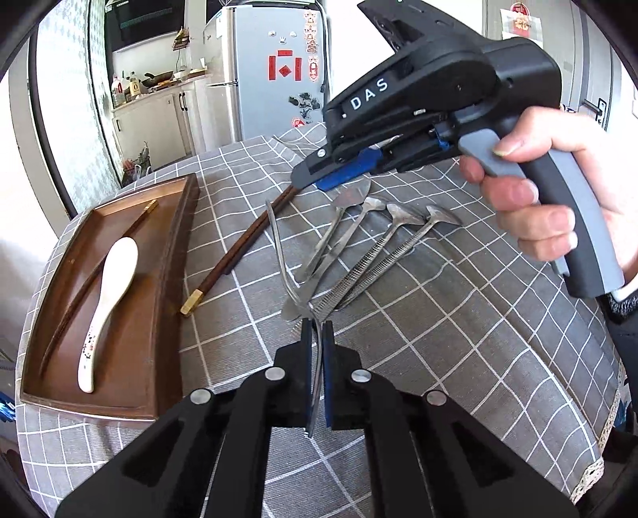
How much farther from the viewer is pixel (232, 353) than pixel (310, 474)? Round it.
5 cm
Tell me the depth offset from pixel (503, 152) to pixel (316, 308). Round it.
8 cm
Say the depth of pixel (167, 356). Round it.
12 cm
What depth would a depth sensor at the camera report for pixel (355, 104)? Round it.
9 cm
